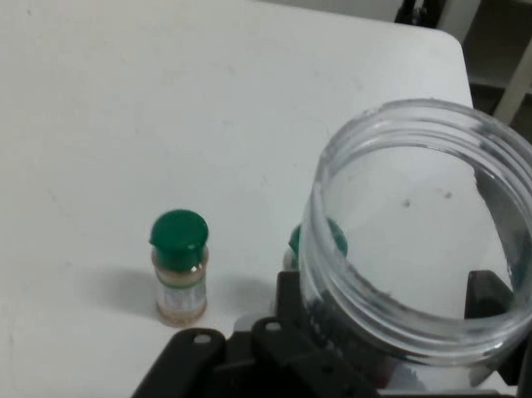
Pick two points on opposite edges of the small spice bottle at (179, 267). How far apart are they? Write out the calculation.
Real size: about 3.4 cm
Edge pixels: (154, 267), (206, 267)
Apparent size = 206 - 154 = 52 px
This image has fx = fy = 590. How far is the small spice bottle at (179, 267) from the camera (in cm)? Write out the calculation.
Distance = focal length * real size / apparent size = 590 * 3.4 / 52 = 38.6 cm
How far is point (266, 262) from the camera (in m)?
0.495
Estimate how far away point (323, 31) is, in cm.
70.7
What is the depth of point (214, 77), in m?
0.630
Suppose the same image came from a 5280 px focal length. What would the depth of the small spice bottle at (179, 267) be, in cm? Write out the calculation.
Distance = focal length * real size / apparent size = 5280 * 3.4 / 52 = 345.2 cm
